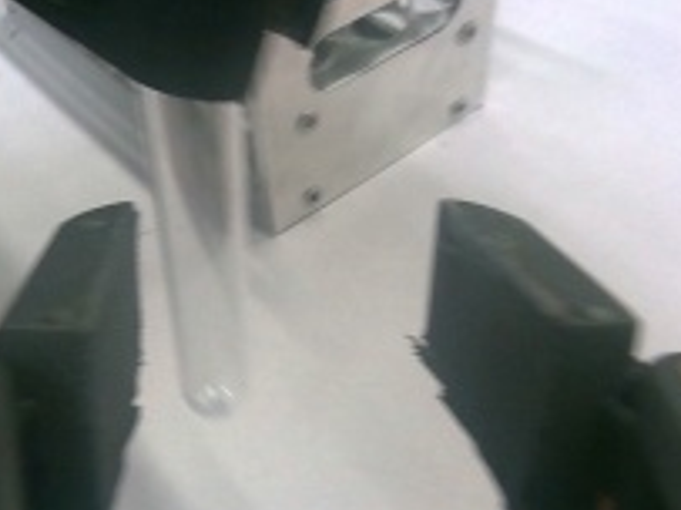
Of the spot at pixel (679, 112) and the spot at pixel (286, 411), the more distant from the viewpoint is the spot at pixel (679, 112).
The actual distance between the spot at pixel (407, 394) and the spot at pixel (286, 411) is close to 3 cm.
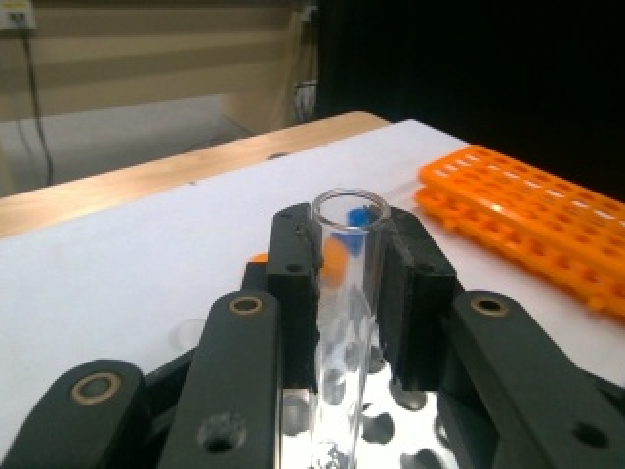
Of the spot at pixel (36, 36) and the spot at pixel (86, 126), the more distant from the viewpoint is the spot at pixel (86, 126).
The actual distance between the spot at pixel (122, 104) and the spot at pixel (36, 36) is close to 34 cm.
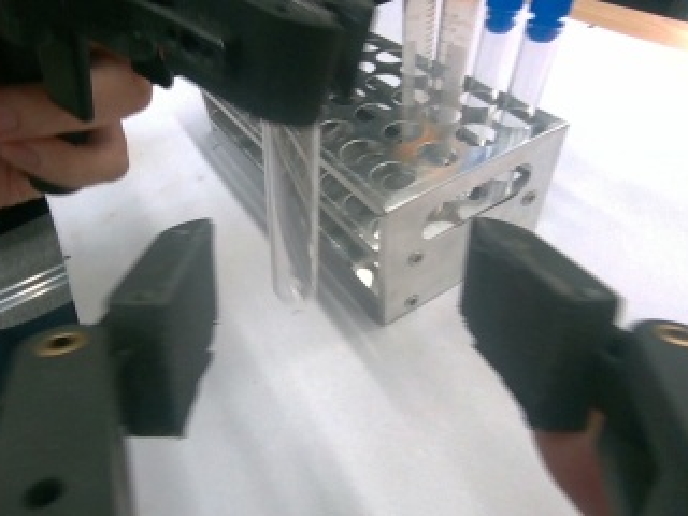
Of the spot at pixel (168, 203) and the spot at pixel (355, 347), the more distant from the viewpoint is the spot at pixel (168, 203).
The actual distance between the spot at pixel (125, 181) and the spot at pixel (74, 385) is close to 32 cm.
